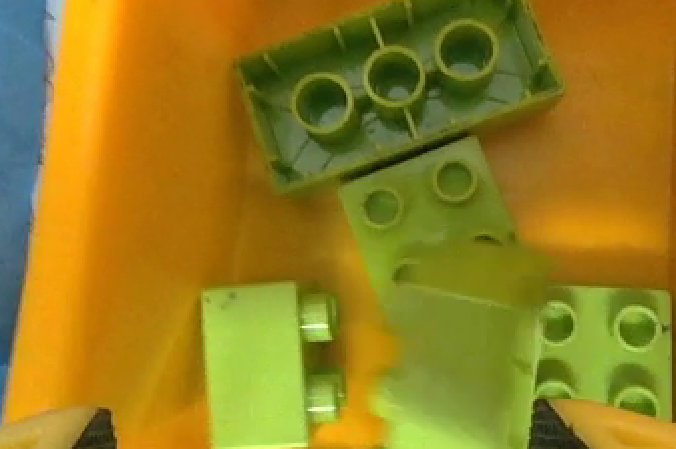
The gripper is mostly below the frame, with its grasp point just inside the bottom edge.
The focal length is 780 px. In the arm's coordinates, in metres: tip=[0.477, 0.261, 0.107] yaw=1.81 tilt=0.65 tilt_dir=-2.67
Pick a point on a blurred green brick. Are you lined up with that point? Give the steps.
Blurred green brick: pixel (446, 444)
Where the gripper would land, going straight down: (365, 395)
Offset right in the picture ≈ 0.014 m
Offset up in the picture ≈ -0.007 m
Picture right, in the arm's axes = (cos(yaw), sin(yaw)) = (cos(1.81), sin(1.81)) = (-0.237, 0.972)
Picture up, in the arm's axes = (-sin(yaw), cos(yaw)) = (-0.972, -0.237)
Move = offset right · picture right + offset up · picture up = 0.014 · (-0.237, 0.972) + (-0.007) · (-0.972, -0.237) = (0.003, 0.015) m
Goal = tip + move = (0.477, 0.261) + (0.003, 0.015) = (0.480, 0.276) m
Distance to move = √(0.003² + 0.015²) = 0.015 m
Lined up (within 0.02 m)? 0.015 < 0.02, so yes
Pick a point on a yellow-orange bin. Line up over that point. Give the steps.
Yellow-orange bin: pixel (150, 68)
Where the gripper would land, going straight down: (365, 395)
Offset right in the picture ≈ -0.032 m
Offset up in the picture ≈ 0.054 m
Picture right, in the arm's axes = (cos(yaw), sin(yaw)) = (cos(1.81), sin(1.81)) = (-0.237, 0.972)
Picture up, in the arm's axes = (-sin(yaw), cos(yaw)) = (-0.972, -0.237)
Move = offset right · picture right + offset up · picture up = -0.032 · (-0.237, 0.972) + 0.054 · (-0.972, -0.237) = (-0.045, -0.044) m
Goal = tip + move = (0.477, 0.261) + (-0.045, -0.044) = (0.432, 0.217) m
Distance to move = √((-0.045)² + (-0.044)²) = 0.063 m
Already lined up (within 0.02 m)? 0.063 ≥ 0.02, so no
